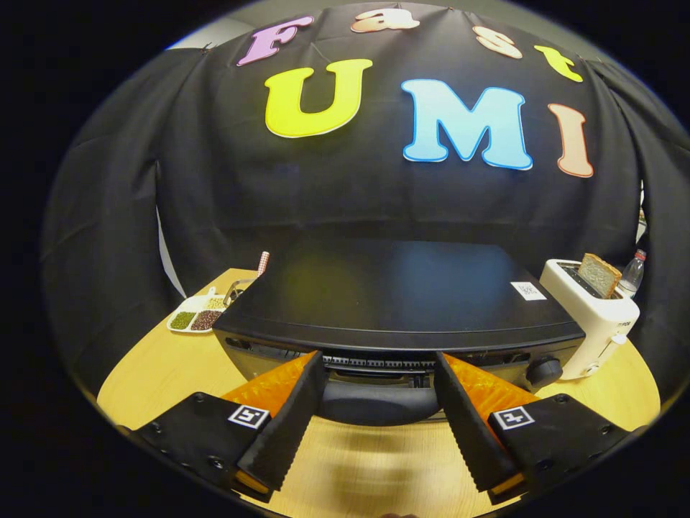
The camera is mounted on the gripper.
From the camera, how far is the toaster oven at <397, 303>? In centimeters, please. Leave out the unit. 18.2
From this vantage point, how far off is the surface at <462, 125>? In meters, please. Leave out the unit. 0.427
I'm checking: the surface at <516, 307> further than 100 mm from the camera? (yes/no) Yes.
